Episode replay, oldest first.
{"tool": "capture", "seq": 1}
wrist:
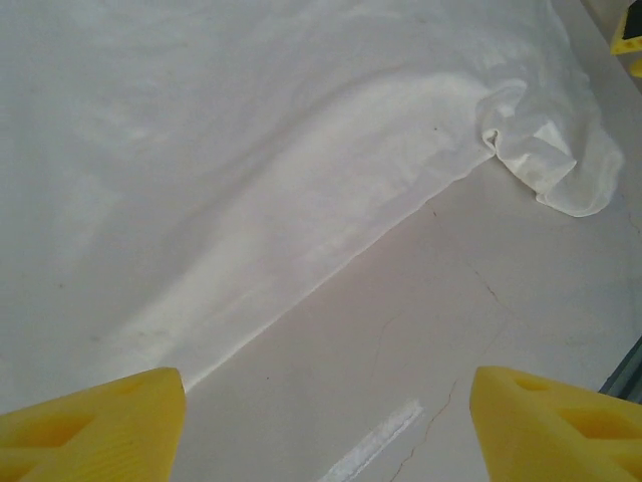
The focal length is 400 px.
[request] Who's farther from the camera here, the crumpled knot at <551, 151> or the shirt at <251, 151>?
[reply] crumpled knot
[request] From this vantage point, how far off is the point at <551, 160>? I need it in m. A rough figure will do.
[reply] 0.35
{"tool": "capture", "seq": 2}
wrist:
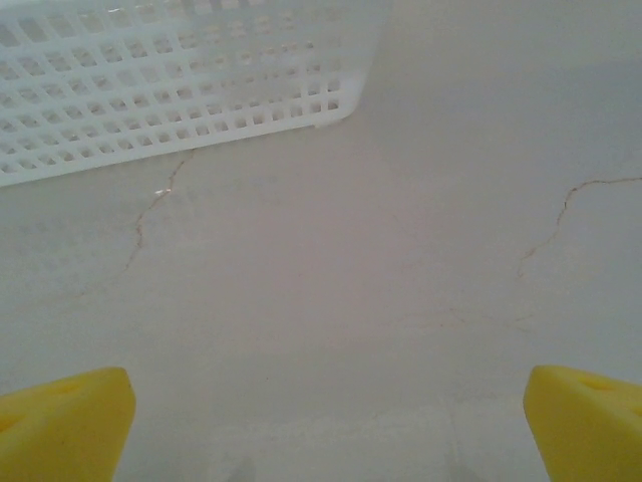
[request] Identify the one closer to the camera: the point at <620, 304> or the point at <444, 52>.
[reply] point at <620, 304>
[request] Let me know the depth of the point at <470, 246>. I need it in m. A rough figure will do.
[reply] 0.18
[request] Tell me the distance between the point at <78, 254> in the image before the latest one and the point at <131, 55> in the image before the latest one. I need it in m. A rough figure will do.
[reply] 0.13
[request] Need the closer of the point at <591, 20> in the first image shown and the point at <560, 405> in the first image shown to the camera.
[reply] point at <560, 405> in the first image shown
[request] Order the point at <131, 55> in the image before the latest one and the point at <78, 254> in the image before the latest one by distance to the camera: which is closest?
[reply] point at <78, 254> in the image before the latest one
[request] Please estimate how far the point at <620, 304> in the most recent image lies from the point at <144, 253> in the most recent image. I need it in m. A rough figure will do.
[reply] 0.21
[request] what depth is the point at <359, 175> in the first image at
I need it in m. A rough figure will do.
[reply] 0.29
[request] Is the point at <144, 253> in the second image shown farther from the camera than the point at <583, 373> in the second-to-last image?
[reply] No
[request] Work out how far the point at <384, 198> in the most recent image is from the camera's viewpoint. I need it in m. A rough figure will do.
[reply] 0.20
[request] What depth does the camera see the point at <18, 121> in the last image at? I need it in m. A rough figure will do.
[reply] 0.18
